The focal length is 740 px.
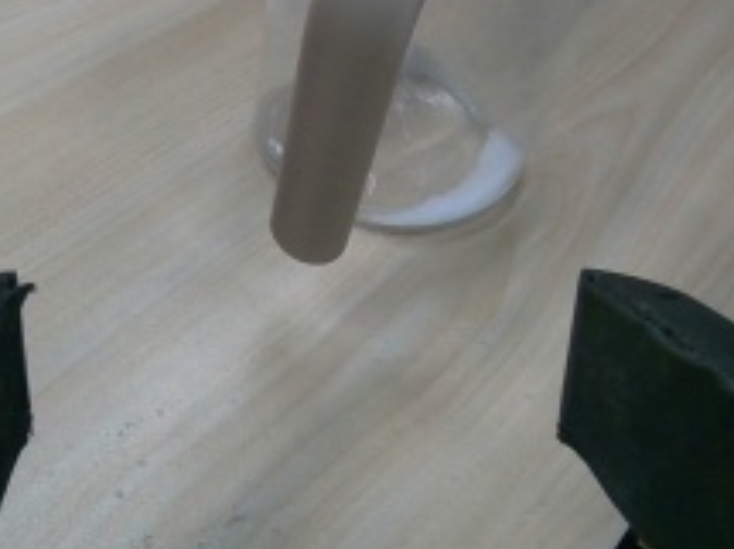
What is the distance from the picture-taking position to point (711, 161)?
252mm

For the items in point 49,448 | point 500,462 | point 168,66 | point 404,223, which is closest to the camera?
point 49,448

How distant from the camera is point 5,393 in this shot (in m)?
0.08

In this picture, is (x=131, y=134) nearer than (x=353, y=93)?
No

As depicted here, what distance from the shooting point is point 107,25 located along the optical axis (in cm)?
23.8

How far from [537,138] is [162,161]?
4.62 inches

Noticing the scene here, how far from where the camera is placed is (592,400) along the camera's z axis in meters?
0.10

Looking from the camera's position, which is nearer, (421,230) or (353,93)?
(353,93)

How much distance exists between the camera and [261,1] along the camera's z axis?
0.858ft

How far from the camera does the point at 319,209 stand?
0.495 feet

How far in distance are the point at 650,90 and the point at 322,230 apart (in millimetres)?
163

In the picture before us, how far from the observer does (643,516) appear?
90 millimetres

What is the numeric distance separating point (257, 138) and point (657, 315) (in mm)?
146

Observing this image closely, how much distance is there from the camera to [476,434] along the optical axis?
0.575 ft

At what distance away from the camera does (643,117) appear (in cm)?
25.9

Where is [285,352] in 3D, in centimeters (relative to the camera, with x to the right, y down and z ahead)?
(-2.0, 1.9, 17.7)

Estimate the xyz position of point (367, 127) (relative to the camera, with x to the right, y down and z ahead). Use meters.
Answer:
(-0.001, -0.027, 0.137)

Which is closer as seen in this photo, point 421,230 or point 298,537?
point 298,537

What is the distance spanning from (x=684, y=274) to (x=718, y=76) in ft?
0.33

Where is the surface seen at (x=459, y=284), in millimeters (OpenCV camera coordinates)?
(23, 3, 201)

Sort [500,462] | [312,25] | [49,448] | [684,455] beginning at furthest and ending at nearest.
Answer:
[500,462], [49,448], [312,25], [684,455]

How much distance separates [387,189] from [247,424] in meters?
0.07

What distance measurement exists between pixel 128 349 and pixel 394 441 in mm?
64
